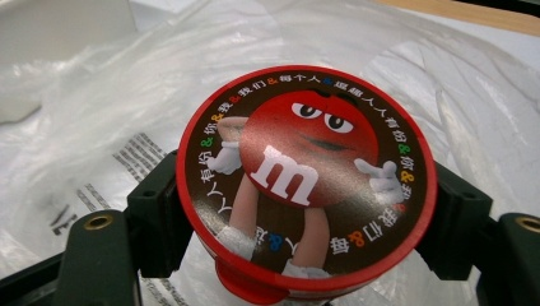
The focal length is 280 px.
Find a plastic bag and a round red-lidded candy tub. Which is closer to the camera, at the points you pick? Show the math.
Plastic bag: pixel (120, 96), depth ≈ 18.4 cm
Round red-lidded candy tub: pixel (306, 179), depth ≈ 7.1 cm
Comparison: 7.1 < 18.4
Closer: round red-lidded candy tub
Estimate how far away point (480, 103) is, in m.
0.236
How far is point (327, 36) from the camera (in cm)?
16.6
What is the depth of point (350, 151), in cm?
7.5
